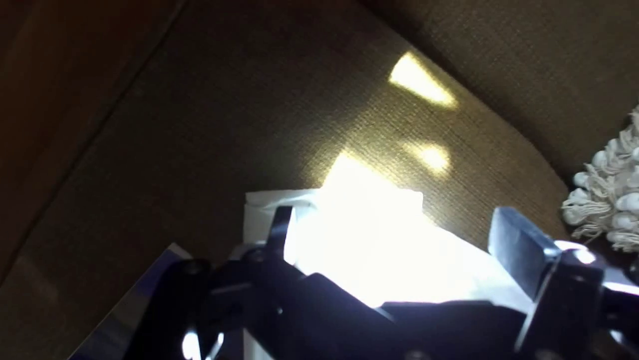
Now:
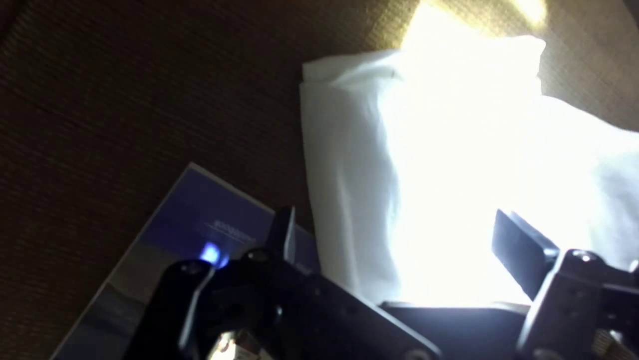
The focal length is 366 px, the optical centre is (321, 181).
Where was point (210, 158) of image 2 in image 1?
[184, 242]
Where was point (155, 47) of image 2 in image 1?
[158, 172]
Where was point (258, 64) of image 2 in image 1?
[221, 187]
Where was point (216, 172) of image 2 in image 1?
[187, 251]
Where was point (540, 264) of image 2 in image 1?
on the gripper
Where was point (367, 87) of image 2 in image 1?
hidden
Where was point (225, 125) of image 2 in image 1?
[196, 223]
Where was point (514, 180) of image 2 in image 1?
[406, 289]
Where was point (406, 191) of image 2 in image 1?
hidden
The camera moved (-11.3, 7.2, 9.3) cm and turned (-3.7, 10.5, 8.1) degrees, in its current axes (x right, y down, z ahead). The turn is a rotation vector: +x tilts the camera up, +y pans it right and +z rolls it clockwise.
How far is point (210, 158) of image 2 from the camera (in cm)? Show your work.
Same point in image 1: (184, 242)
Lens distortion: small
Corrected for the turn = (184, 242) rotated by (3.7, -10.5, -8.1) degrees = (113, 247)
Disparity in x = 113 − 210 = -97 px
Pixels from centre = 113 − 321 = -208 px
Depth = (focal length × move right − pixels from centre × move ahead) / disparity = (366 × (-11.3) − (-208) × 9.3) / (-97) = (-4135.8 − (-1934.4)) / (-97) = -2201.4 / (-97) = 22.7 cm
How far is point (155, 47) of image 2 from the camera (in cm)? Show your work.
Same point in image 1: (158, 172)
Lens distortion: small
Corrected for the turn = (158, 172) rotated by (3.7, -10.5, -8.1) degrees = (68, 177)
Disparity in y = 177 − 47 = 130 px
Pixels from centre = 177 − 181 = -4 px
Depth = (focal length × move down − pixels from centre × move ahead) / disparity = (366 × 7.2 − (-4) × 9.3) / 130 = (2635.2 − (-37.2)) / 130 = 2672.4 / 130 = 20.6 cm
